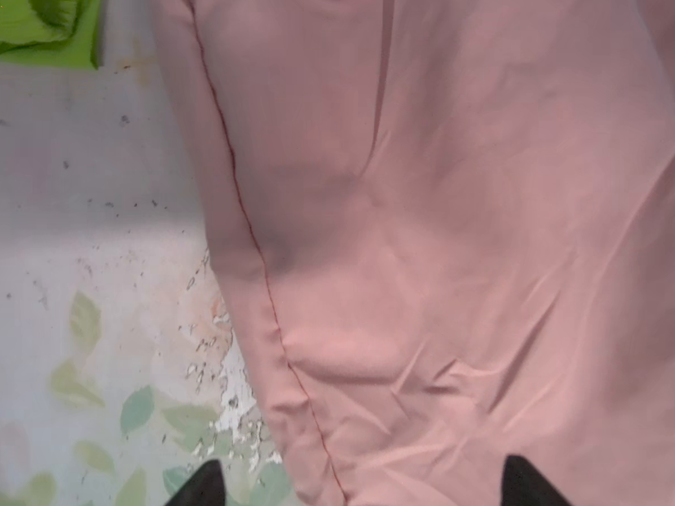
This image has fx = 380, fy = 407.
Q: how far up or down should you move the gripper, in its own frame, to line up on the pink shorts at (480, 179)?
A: 0.039 m up.
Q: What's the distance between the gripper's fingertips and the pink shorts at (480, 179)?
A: 0.124 m.
